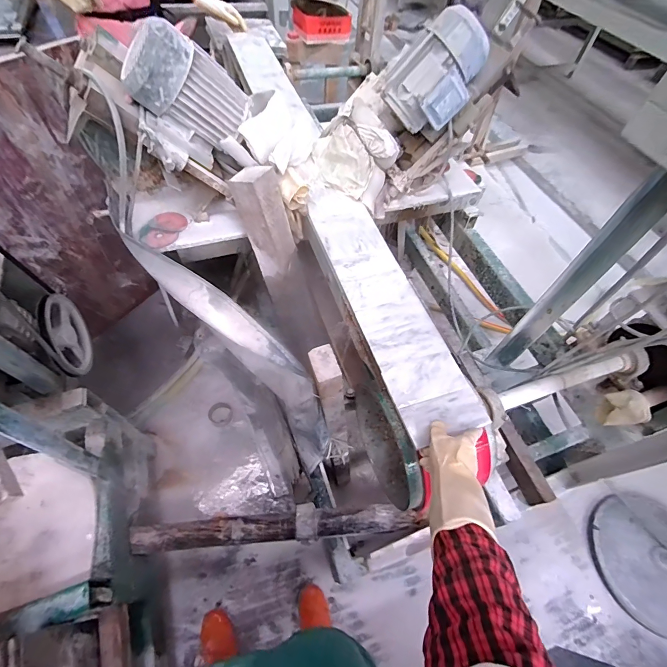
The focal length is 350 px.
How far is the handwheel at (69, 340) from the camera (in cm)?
89.2
